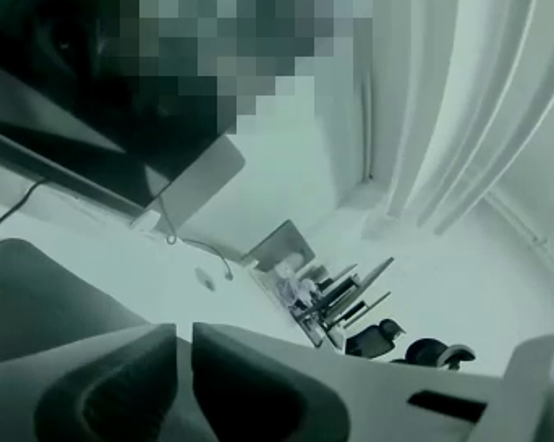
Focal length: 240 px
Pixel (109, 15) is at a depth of 0.103 metres.
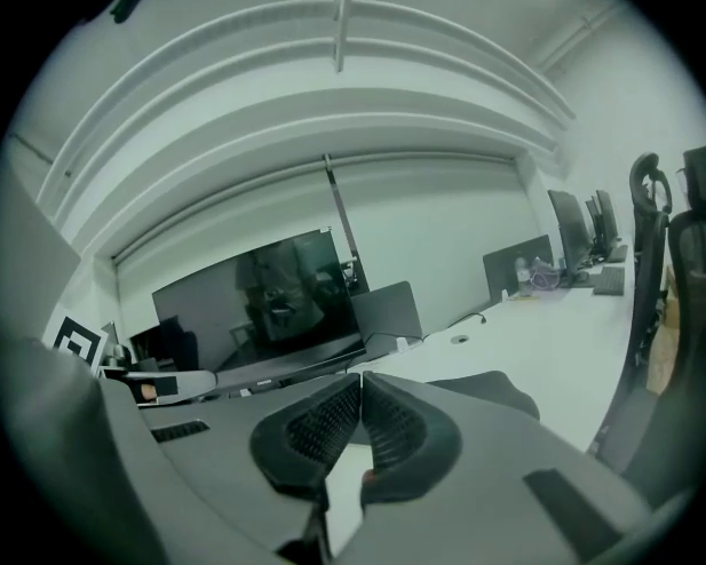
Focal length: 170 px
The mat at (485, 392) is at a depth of 0.281 metres.
